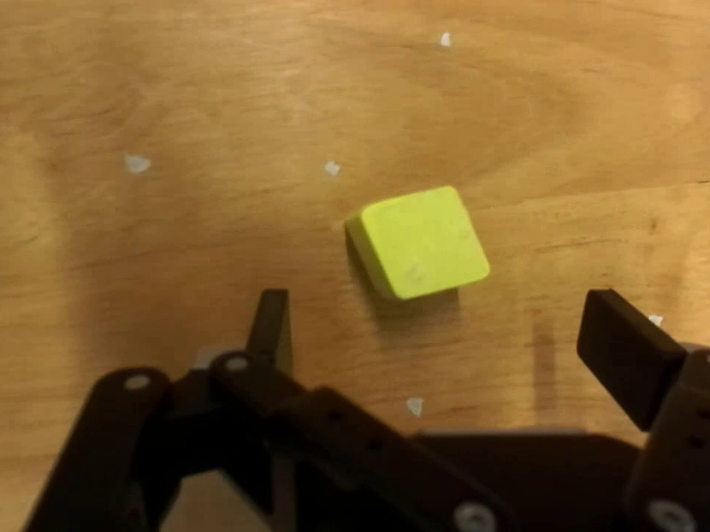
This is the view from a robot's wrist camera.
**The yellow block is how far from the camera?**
189mm.

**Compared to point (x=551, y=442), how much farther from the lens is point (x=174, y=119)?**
105mm.

